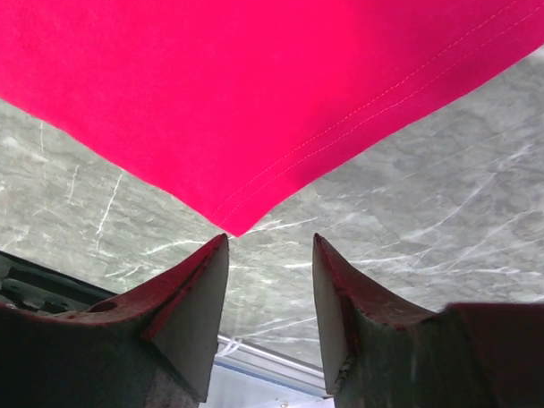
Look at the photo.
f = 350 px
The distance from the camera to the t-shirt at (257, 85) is 5.9 inches.
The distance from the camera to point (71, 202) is 8.7 inches.
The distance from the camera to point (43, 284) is 11.9 inches.
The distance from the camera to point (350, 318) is 2.8 inches.
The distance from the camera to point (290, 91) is 5.9 inches.
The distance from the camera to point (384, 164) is 6.8 inches.
